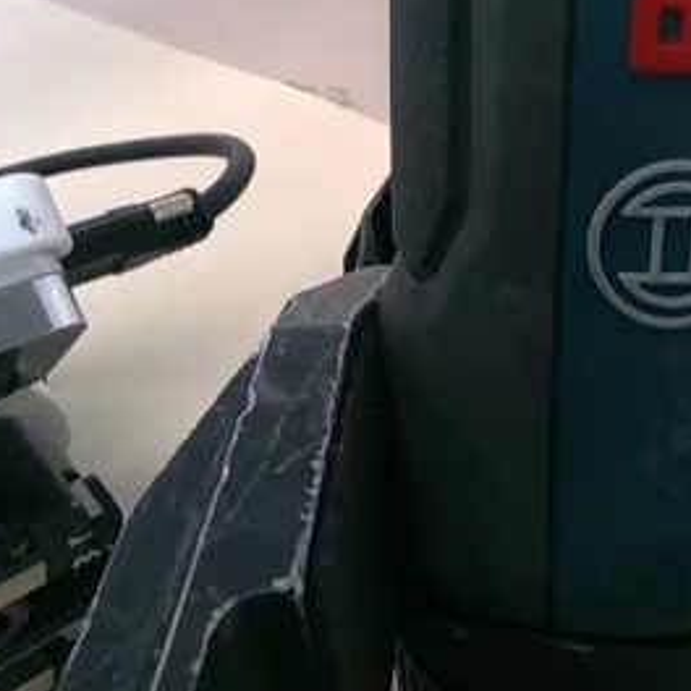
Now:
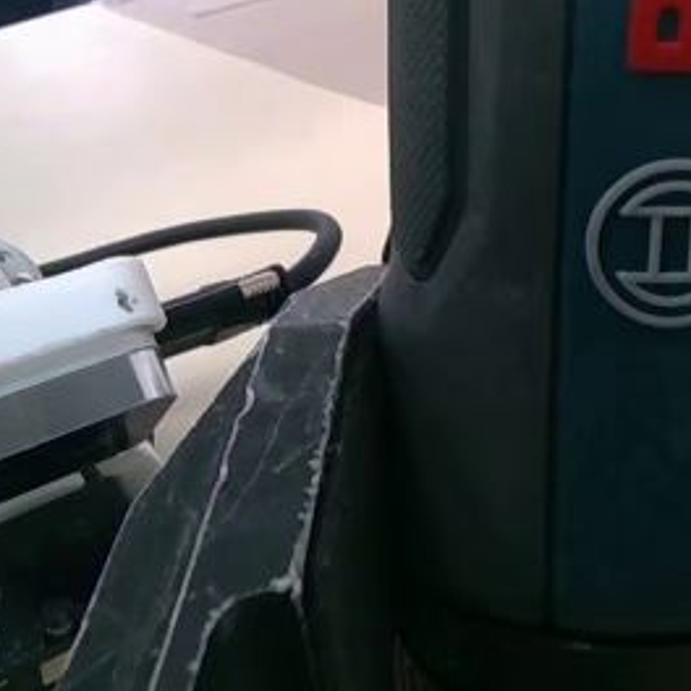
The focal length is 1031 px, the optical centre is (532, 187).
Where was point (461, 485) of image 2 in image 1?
on the gripper
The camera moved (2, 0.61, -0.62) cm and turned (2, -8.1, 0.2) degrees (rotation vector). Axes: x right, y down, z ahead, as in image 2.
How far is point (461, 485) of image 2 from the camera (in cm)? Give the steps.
In image 1: it moves with the camera, so can't triangulate
Depth ≈ 7.4 cm
